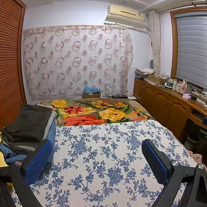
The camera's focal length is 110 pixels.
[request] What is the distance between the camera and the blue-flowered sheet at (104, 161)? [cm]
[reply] I'd estimate 30.9 cm.
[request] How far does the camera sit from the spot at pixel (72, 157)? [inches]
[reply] The camera is 12.2 in from the spot at pixel (72, 157).
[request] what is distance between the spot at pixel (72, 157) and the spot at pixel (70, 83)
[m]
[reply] Somewhere around 1.794 m.
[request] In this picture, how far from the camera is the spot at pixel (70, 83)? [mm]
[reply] 1939 mm from the camera.
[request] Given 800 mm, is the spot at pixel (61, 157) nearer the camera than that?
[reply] Yes.
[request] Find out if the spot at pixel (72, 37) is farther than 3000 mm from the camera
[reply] No.
